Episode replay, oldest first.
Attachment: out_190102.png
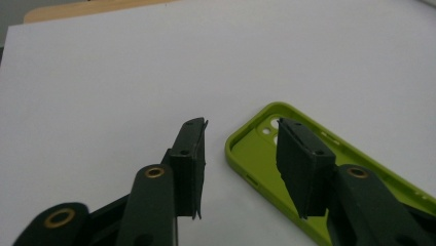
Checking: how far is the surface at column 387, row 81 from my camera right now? Roughly 238 millimetres.
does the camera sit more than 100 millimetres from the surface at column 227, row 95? Yes.
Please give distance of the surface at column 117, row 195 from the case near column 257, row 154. Roughly 106 millimetres.
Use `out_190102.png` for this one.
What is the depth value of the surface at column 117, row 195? Roughly 153 millimetres.
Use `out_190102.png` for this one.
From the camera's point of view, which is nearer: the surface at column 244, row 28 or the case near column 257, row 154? The case near column 257, row 154.
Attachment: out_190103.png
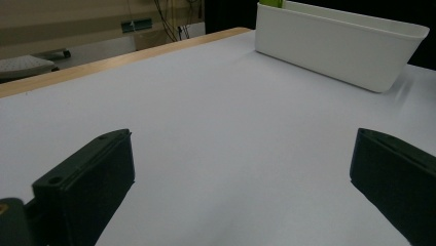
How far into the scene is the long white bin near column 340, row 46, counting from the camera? Roughly 364 millimetres.
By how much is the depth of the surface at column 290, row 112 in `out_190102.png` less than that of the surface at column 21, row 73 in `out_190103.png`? 1258 millimetres.
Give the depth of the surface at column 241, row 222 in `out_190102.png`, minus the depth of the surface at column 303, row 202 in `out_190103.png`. -50 millimetres.
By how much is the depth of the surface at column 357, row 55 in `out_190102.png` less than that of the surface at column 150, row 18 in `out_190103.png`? 1202 millimetres.
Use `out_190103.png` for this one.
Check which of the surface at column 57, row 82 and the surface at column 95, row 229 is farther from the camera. The surface at column 57, row 82.
